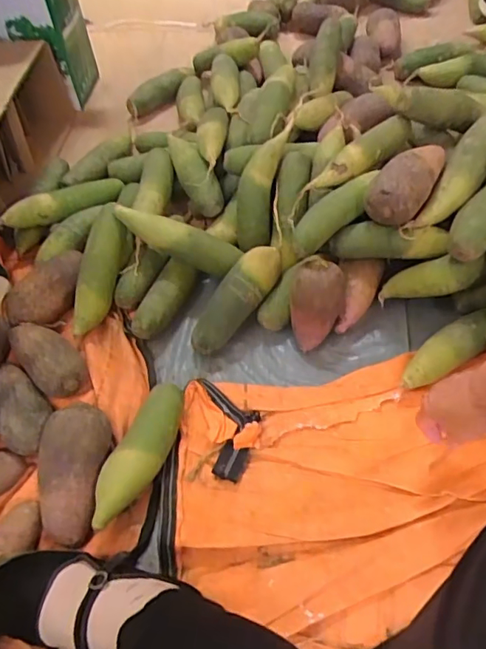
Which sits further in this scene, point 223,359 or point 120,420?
point 223,359

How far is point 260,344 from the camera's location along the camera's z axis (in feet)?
2.523

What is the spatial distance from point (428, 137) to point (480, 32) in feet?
1.863

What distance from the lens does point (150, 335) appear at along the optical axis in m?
0.767

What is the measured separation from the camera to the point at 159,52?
4.476ft

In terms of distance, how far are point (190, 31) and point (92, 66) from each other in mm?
325

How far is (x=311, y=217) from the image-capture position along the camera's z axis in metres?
0.703

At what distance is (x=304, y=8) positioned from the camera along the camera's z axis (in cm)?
126.0

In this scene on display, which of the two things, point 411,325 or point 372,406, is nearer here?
point 372,406

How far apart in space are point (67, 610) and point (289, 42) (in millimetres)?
1286

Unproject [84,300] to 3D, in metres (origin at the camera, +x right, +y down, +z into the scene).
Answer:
(-0.239, -0.036, 0.767)

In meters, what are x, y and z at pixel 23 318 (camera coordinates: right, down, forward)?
(-0.335, -0.008, 0.774)

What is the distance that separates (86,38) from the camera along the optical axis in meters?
1.142

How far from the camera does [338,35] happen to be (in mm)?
1021

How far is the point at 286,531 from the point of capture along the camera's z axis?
604 mm

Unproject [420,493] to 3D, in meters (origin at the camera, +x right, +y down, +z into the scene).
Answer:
(0.216, 0.206, 0.618)

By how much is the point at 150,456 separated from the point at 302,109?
639 millimetres

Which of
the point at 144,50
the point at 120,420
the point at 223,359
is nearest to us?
the point at 120,420

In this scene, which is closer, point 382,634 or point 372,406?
point 382,634

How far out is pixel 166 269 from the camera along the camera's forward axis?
31.62 inches

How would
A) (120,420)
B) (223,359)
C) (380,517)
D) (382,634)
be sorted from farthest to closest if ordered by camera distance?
(223,359) > (120,420) > (380,517) > (382,634)

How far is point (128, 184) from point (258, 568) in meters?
0.685

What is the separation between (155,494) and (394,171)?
0.528 meters
